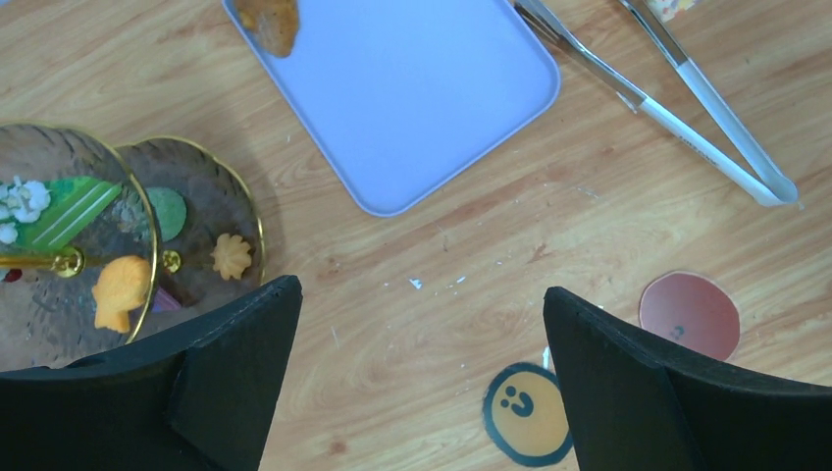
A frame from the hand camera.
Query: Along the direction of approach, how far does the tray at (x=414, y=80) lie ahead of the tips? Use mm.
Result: approximately 294 millimeters
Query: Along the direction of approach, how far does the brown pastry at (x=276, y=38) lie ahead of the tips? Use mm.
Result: approximately 331 millimeters
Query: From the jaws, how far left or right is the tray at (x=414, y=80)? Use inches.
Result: left by 0.5 inches
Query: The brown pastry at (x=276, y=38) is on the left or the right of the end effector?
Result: left
